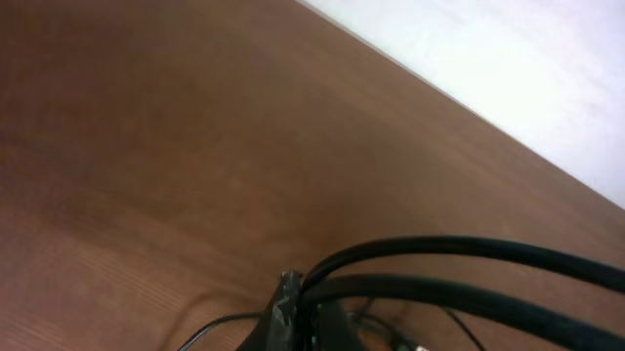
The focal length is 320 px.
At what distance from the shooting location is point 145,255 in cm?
23.0

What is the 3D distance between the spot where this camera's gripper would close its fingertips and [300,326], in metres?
0.031

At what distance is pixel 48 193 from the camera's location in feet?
0.747

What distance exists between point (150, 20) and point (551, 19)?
0.492 metres

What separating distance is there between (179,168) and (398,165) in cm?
25.5

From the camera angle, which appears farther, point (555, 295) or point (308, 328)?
point (555, 295)

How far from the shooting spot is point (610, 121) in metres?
0.459

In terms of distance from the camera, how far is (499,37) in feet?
1.400

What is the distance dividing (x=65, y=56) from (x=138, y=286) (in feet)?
0.768

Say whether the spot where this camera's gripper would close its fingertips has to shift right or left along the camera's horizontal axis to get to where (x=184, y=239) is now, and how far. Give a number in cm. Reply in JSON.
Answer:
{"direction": "left", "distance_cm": 10.0}

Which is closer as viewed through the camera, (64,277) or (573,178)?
(64,277)

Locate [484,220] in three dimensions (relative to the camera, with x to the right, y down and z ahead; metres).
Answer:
(0.221, 0.057, 0.405)

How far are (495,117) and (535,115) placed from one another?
0.055m

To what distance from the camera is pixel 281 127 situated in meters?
0.355

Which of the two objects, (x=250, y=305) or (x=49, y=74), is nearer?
(x=250, y=305)

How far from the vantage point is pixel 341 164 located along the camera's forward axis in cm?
35.9

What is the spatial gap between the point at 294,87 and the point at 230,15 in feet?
0.474

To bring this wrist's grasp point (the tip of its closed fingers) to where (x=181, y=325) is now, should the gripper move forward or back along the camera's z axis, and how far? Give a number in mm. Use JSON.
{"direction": "forward", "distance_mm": 121}

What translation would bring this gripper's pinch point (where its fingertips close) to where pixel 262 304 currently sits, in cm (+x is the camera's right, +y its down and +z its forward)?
(-3.8, 6.5, 14.9)

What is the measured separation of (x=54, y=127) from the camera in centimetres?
25.6

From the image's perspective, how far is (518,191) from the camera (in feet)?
1.557

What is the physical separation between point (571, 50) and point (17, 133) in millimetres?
607

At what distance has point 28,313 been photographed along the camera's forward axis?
18.9cm

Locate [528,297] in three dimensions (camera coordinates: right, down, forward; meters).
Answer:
(0.249, 0.140, 0.361)

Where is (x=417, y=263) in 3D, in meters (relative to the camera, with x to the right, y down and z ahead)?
(0.107, 0.090, 0.325)

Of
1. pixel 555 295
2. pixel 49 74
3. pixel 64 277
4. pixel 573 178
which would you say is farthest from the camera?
pixel 573 178

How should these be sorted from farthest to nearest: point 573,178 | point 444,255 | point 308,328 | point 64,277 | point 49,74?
point 573,178, point 444,255, point 49,74, point 64,277, point 308,328
